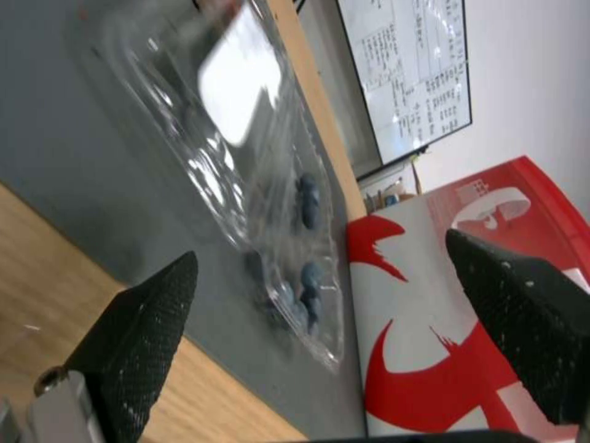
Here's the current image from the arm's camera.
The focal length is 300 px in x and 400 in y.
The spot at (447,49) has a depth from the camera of 2.473 m.
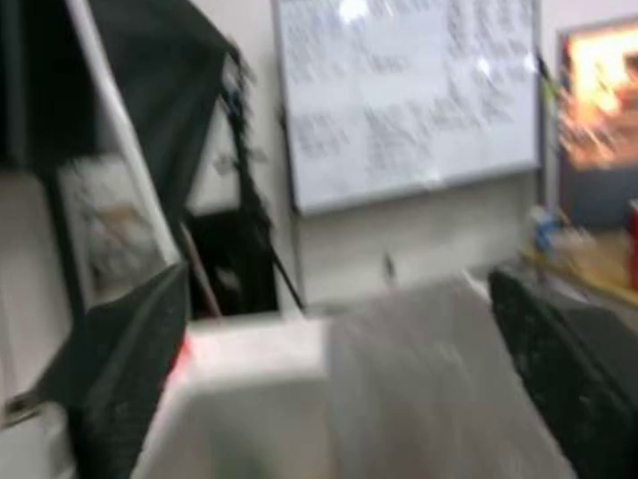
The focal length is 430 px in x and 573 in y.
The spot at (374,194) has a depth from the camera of 2.565 m.
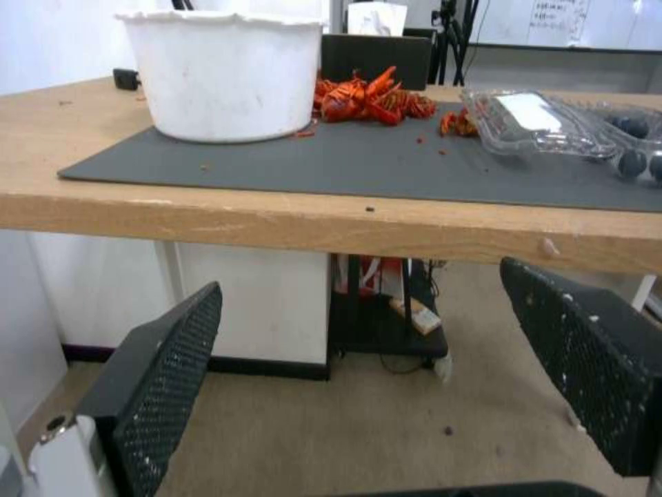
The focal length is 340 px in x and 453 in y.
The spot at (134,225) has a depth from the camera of 0.242 m.
